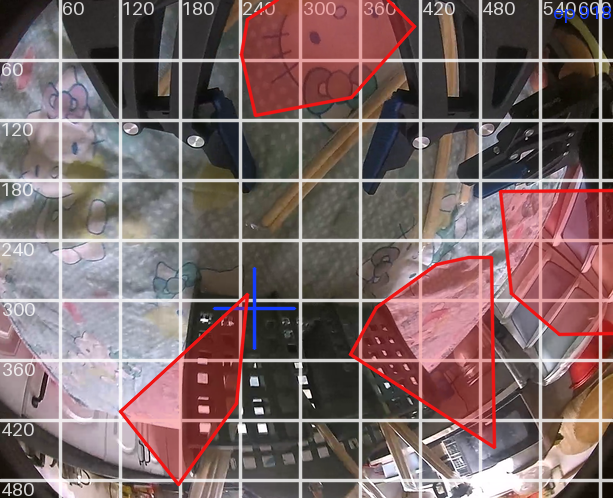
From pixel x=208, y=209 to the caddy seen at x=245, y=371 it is 0.092 metres.
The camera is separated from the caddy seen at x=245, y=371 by 0.114 metres.
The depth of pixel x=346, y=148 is 0.122 metres.
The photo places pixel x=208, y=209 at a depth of 0.121 metres.
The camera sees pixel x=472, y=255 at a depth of 0.214 metres.
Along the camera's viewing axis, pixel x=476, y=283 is 0.261 metres out.
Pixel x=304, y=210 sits 0.138 metres from the camera.
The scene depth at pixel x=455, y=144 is 0.137 metres.
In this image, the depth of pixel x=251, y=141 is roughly 0.108 metres.
